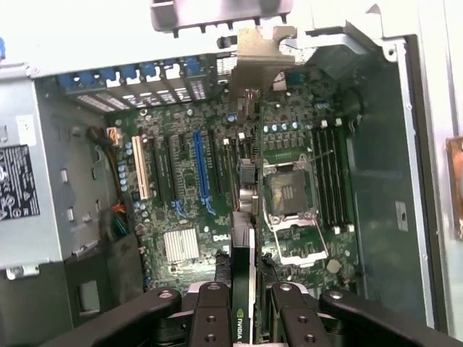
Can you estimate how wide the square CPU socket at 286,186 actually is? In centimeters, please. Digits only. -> 4.9
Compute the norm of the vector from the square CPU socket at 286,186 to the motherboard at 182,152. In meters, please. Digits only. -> 0.153
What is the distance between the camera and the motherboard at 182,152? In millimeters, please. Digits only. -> 395
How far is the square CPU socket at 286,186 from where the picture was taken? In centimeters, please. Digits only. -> 40.0
